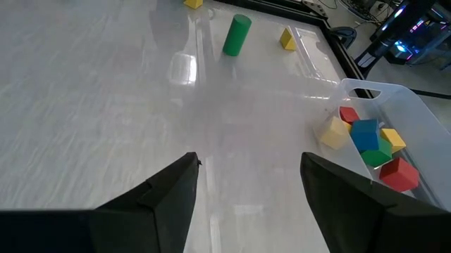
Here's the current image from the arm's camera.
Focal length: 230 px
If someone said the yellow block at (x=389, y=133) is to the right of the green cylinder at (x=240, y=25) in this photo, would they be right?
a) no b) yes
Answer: b) yes
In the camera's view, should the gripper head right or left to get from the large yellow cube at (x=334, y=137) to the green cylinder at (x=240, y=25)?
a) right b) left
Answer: b) left
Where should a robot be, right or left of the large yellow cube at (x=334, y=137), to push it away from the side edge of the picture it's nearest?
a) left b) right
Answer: b) right
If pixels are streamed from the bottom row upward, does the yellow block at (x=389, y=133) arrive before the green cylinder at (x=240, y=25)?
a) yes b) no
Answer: a) yes
